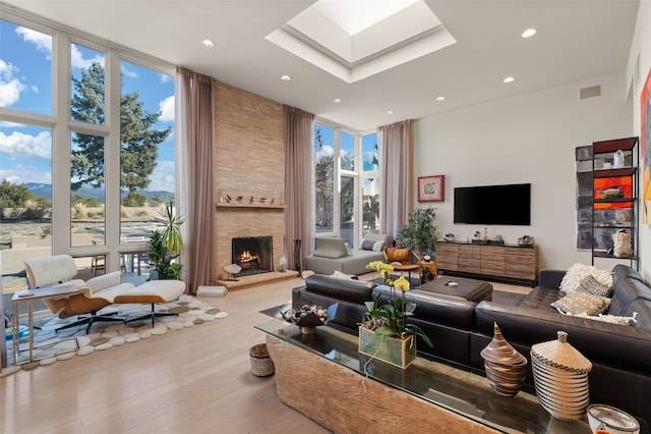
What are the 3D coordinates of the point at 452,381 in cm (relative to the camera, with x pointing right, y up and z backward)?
(61, -79, -143)

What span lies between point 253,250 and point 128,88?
323 centimetres

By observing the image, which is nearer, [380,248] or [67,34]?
[67,34]

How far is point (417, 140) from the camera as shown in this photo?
276 inches

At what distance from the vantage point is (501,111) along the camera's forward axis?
228 inches

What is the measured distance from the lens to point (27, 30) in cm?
354

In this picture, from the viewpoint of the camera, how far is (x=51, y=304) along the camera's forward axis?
292cm

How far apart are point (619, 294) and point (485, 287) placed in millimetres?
1364

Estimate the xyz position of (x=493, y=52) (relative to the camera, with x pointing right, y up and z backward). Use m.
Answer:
(2.28, 2.23, -4.06)

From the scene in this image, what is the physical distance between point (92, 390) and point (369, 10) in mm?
5082

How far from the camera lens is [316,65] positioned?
14.6ft

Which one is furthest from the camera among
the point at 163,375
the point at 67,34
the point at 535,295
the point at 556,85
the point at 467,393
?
the point at 556,85

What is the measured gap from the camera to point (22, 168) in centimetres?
357

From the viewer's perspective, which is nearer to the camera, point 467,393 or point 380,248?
point 467,393

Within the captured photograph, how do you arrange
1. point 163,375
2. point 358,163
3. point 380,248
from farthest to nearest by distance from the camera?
point 358,163
point 380,248
point 163,375

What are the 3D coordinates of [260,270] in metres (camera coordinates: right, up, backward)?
(-1.25, -1.04, -5.80)

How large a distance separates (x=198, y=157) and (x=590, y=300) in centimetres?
502

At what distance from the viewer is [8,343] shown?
2.87 meters

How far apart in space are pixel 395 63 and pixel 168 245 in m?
4.25

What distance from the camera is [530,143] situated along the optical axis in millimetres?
5492

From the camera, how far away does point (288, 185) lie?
6195 millimetres

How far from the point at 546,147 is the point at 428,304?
16.9 ft

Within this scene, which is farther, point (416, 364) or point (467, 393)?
point (416, 364)
